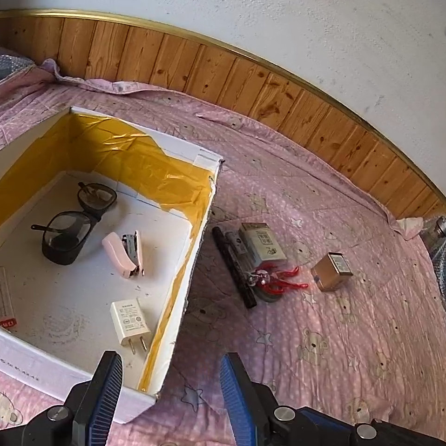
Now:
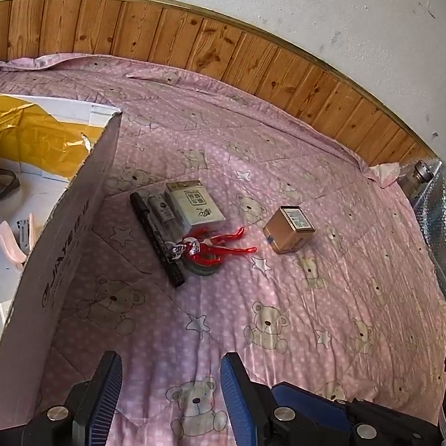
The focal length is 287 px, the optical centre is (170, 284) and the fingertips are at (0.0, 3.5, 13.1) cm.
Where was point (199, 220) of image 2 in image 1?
[268, 257]
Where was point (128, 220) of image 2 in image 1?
[211, 249]
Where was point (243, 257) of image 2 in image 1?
[296, 291]
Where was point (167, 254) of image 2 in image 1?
[244, 282]
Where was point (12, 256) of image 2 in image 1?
[122, 264]
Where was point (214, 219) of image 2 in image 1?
[278, 258]
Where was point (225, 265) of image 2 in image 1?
[284, 296]
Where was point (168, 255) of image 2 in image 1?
[245, 282]
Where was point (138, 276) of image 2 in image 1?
[221, 296]
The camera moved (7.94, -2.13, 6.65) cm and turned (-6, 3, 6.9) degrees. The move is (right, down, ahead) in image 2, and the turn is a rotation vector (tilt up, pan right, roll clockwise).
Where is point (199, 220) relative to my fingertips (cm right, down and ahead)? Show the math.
In image 1: (268, 257)
Lens distortion: too large to triangulate
Estimated depth ≈ 33.4 cm
Right of the camera ≈ 3.5 cm
Down from the camera ≈ -7.6 cm
From the fingertips = (right, down, depth) - fingertips = (3.5, -7.6, 33.4) - (0.0, 3.5, 13.1) = (3.5, -11.1, 20.3) cm
If I closed now, would that point be between the fingertips? no
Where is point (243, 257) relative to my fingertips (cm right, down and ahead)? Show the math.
In image 1: (296, 291)
Lens distortion: too large to triangulate
Estimated depth ≈ 35.5 cm
Right of the camera ≈ 9.3 cm
Down from the camera ≈ -3.5 cm
From the fingertips = (right, down, depth) - fingertips = (9.3, -3.5, 35.5) - (0.0, 3.5, 13.1) = (9.3, -7.0, 22.4) cm
If I closed now, would that point be between the fingertips? no
